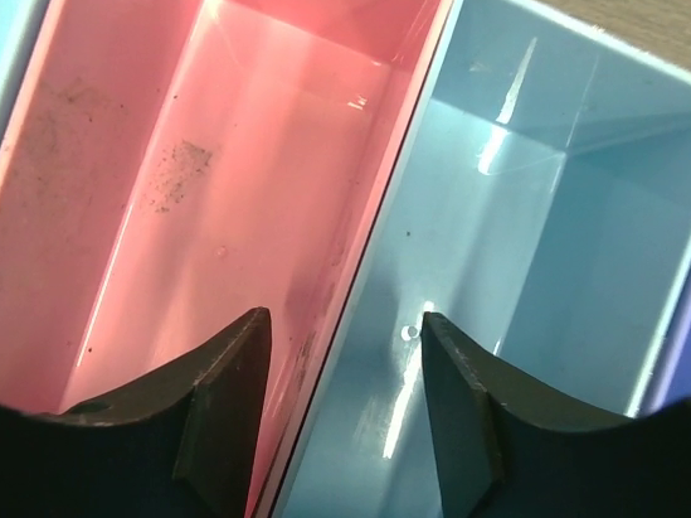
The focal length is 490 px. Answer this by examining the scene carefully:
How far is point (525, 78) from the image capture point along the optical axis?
0.447ft

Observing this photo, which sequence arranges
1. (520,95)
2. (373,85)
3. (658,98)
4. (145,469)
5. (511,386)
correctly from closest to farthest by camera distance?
(145,469), (511,386), (658,98), (520,95), (373,85)

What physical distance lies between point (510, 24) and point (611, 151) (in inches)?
2.70

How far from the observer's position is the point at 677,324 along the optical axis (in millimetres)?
121

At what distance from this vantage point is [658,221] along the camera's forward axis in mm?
132

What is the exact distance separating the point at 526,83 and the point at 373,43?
0.049 meters

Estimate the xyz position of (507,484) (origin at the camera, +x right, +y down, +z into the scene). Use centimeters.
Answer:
(2.3, 3.2, 6.8)

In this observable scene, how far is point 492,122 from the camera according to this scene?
172mm

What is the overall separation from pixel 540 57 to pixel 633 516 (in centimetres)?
11.1

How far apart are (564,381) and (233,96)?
0.461ft

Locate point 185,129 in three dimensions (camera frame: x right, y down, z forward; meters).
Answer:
(-0.053, -0.043, 0.164)

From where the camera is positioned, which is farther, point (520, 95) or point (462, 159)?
point (462, 159)

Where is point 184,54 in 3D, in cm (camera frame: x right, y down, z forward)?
(-5.3, -6.7, 16.1)

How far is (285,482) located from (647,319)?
10.0 cm

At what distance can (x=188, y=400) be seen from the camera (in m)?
0.081

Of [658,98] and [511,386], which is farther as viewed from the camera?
[658,98]

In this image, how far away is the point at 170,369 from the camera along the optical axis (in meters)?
0.097

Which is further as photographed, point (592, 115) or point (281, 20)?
point (281, 20)

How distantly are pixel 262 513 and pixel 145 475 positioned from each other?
4.7 centimetres

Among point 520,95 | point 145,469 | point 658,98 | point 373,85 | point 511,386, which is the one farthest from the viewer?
point 373,85

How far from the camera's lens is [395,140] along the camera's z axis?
10.6 centimetres

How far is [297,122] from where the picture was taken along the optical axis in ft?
0.549

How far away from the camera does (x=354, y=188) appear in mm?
165
